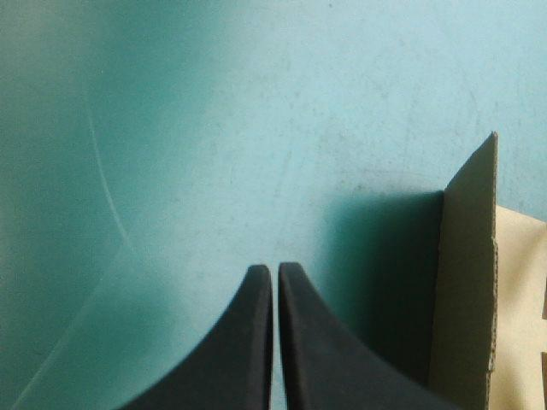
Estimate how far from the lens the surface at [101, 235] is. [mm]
213
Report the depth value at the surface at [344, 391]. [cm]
6.1
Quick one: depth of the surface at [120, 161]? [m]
0.227
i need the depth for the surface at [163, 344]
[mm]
210
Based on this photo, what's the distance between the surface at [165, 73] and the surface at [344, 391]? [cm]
22.1
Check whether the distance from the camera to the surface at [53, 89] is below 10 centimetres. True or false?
false
